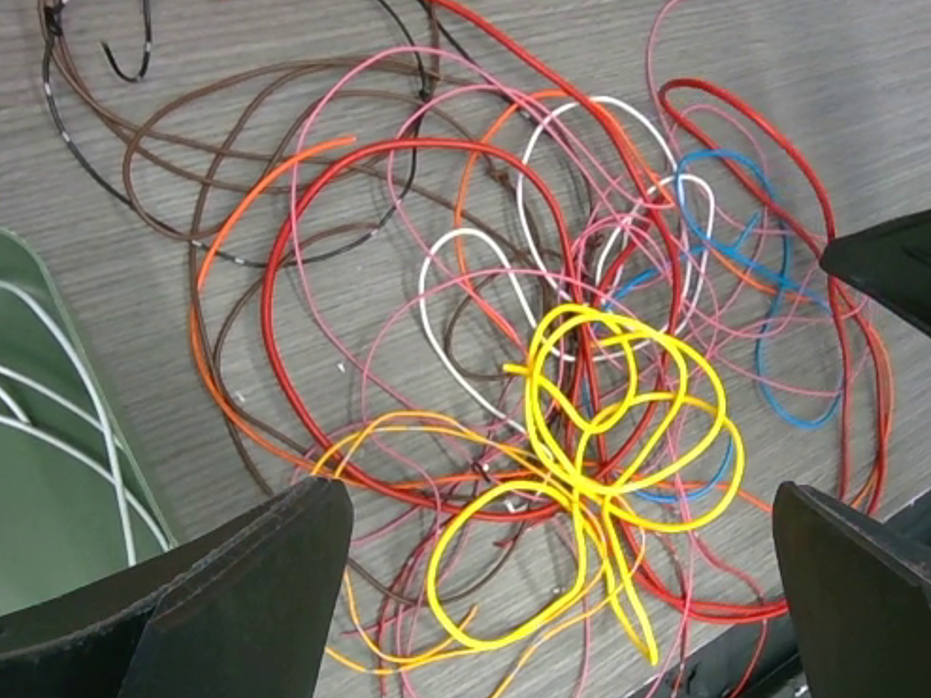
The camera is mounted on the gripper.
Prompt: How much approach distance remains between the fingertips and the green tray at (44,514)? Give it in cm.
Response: Close to 3.5 cm.

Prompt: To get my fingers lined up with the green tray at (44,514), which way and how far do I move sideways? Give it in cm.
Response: 15.4 cm left.

